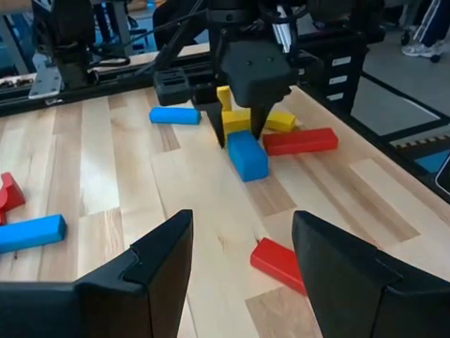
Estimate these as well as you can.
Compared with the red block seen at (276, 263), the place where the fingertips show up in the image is higher.
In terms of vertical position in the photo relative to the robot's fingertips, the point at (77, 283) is further down.
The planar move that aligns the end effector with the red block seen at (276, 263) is 1 in to the right and 4 in down.
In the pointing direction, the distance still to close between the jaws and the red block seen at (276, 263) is 4 in.
